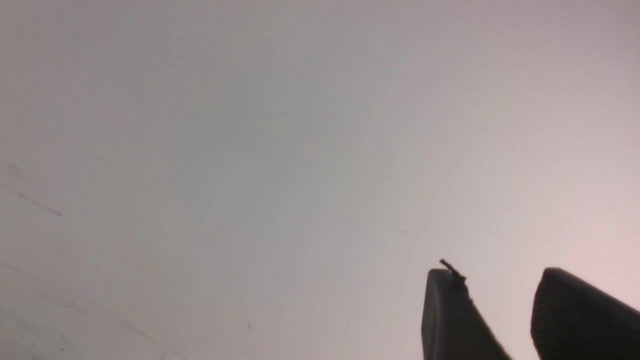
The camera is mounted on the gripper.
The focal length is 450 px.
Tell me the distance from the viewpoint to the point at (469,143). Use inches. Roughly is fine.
~28 in
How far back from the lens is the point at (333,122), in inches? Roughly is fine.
~27 in
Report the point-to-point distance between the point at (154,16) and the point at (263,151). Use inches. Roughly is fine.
~10 in
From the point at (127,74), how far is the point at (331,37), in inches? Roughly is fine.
~12 in
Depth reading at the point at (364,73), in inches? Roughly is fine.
~27 in
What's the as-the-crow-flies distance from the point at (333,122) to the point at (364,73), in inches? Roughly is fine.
~3 in
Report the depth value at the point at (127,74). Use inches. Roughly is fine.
~26 in
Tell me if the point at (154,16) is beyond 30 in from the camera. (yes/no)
no
